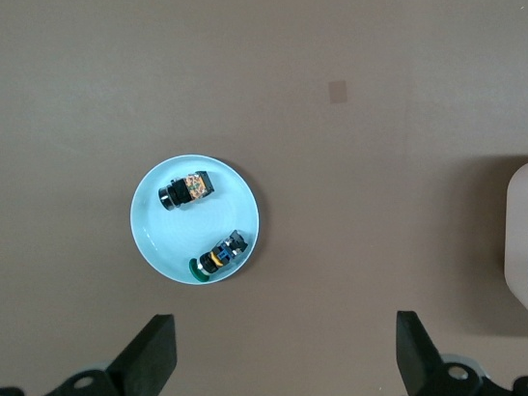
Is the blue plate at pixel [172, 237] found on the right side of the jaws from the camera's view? no
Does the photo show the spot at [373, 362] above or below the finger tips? below
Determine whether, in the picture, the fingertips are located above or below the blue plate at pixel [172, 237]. below
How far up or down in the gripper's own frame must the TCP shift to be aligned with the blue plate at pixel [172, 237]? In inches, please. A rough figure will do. 2 inches down
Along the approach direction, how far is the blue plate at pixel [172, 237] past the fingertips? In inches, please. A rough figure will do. roughly 15 inches
